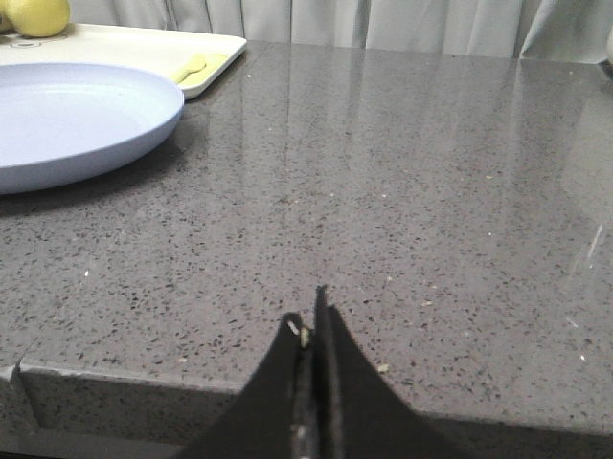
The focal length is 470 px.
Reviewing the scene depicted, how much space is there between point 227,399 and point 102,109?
1.046 feet

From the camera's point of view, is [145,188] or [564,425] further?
[145,188]

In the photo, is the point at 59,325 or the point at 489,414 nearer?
the point at 489,414

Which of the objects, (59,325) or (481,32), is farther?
(481,32)

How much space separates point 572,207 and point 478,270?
0.366ft

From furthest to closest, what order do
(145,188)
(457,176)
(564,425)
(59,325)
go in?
1. (457,176)
2. (145,188)
3. (59,325)
4. (564,425)

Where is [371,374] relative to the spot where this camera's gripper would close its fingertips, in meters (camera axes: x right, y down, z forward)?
(0.009, -0.004, -0.033)

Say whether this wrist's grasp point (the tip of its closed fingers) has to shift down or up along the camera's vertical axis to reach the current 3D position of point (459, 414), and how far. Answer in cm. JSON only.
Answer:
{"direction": "down", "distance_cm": 3.9}

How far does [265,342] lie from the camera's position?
0.196m

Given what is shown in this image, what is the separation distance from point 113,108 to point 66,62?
73 millimetres

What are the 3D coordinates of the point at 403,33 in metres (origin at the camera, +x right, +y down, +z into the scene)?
(0.147, -0.271, 0.696)

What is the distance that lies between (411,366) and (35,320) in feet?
0.517

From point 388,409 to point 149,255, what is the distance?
194 mm

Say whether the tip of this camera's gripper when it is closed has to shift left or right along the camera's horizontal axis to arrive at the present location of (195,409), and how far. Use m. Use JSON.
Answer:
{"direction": "left", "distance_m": 0.044}

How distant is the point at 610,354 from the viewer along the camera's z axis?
0.201 m

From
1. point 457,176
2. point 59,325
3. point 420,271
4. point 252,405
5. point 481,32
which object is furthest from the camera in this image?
point 481,32

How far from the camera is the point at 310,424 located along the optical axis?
95 mm

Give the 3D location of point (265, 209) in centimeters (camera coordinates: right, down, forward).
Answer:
(-2.3, -0.5, 28.9)

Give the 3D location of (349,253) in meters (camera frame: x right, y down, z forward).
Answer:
(0.025, 0.019, 0.254)

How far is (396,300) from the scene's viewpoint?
223 millimetres

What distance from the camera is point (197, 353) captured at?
19.0 cm

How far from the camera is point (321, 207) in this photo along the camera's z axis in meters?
0.295

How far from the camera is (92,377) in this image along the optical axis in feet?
0.590

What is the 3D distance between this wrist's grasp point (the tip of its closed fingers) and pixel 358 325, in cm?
9.5

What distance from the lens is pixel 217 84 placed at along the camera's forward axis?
513 millimetres

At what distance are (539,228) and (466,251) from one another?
59 millimetres

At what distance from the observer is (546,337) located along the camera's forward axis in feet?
0.683
